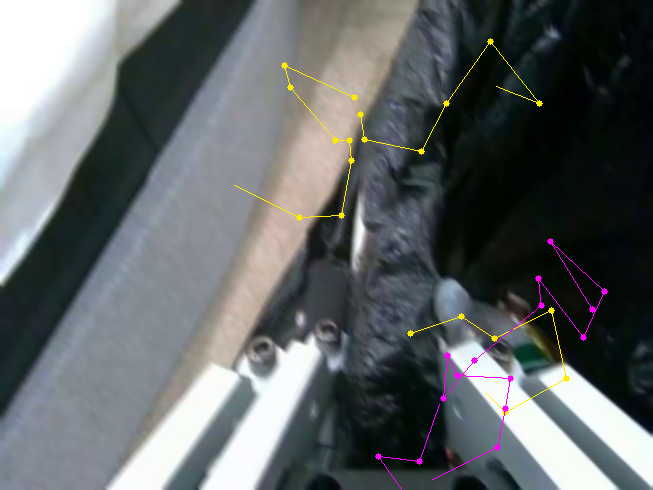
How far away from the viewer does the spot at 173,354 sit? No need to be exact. Estimated at 48 centimeters.
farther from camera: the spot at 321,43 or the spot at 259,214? The spot at 321,43 is more distant.
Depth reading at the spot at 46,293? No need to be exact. Somewhere near 32 centimeters.
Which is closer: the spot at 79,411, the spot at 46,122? Looks like the spot at 46,122.
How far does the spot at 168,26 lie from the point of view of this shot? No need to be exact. Approximately 40 centimeters.
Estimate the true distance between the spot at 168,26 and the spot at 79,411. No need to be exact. Around 35 centimeters, point to point.
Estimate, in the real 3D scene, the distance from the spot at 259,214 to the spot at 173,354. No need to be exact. Straight line: 23 centimeters.
